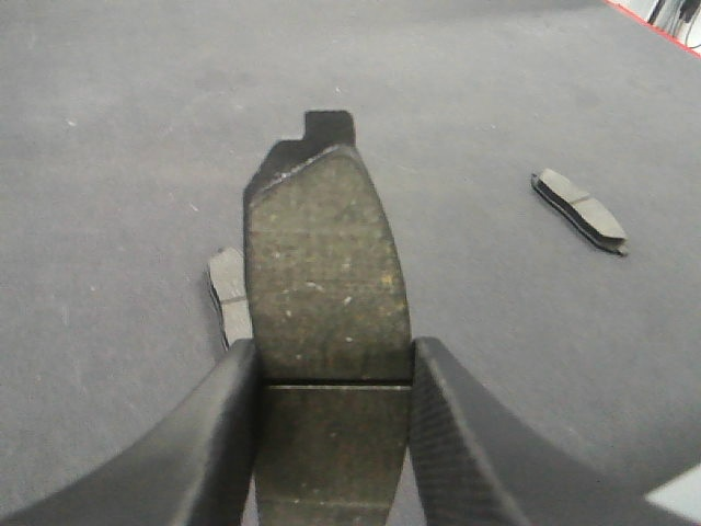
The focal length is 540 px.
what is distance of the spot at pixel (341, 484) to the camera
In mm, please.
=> approximately 118 mm
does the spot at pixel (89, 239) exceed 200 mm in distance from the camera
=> yes
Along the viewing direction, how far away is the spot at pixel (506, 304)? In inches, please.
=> approximately 16.8 in
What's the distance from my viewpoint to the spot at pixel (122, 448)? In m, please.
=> approximately 0.309 m
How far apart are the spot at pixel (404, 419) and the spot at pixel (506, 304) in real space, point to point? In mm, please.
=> approximately 333 mm
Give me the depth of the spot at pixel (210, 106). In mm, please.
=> approximately 557 mm
